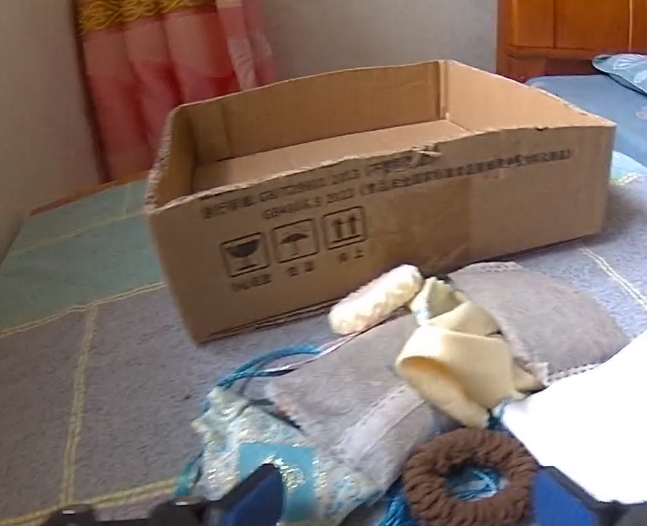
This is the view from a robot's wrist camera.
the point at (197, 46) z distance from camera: 807 millimeters
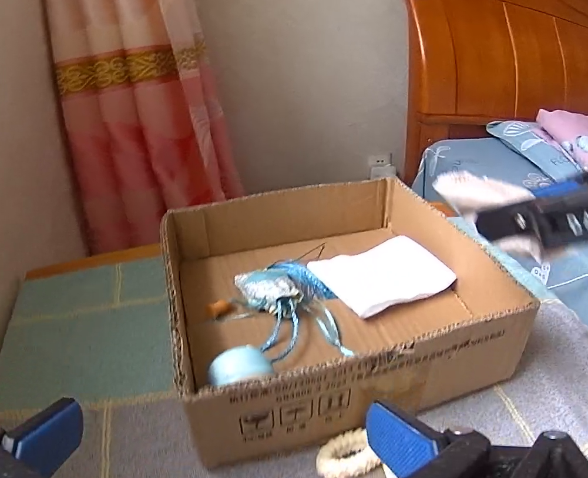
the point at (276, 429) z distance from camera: 245 millimeters
